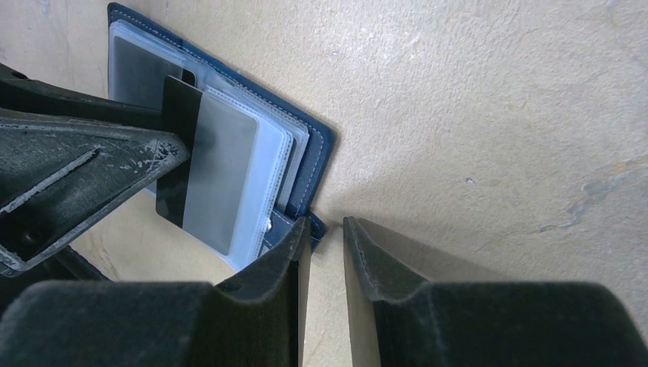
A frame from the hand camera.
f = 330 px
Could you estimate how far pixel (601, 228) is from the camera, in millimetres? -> about 100 mm
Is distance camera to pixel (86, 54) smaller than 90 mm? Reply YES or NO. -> NO
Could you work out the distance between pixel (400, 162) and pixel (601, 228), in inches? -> about 3 in
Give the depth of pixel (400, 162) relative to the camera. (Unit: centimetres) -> about 13 cm
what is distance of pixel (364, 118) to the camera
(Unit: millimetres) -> about 133 mm
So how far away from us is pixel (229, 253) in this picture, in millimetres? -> about 186 mm
